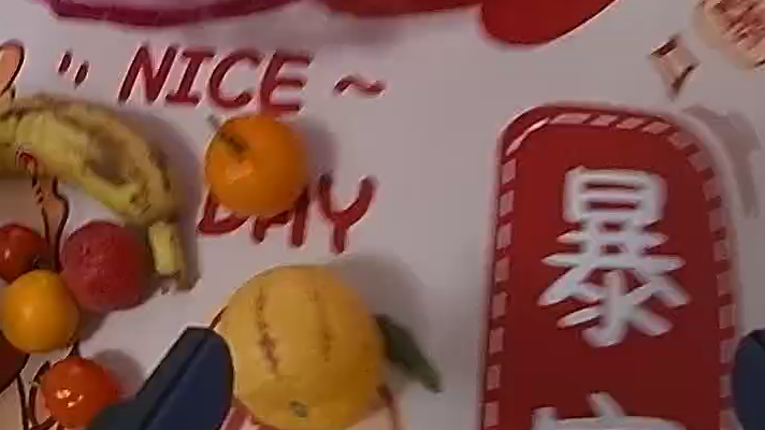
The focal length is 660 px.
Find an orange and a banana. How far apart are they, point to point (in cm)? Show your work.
Orange: at (255, 159), depth ≈ 21.7 cm
Banana: at (76, 140), depth ≈ 21.7 cm
Gap in the image plane ≈ 7.7 cm
Depth gap = 21.7 − 21.7 = 0.0 cm
Distance = √(gap in the image plane² + depth gap²) = √(7.7² + 0.0²) = 7.7 cm
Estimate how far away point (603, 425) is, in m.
0.209
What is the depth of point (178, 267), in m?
0.220
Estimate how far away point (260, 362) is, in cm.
17.0
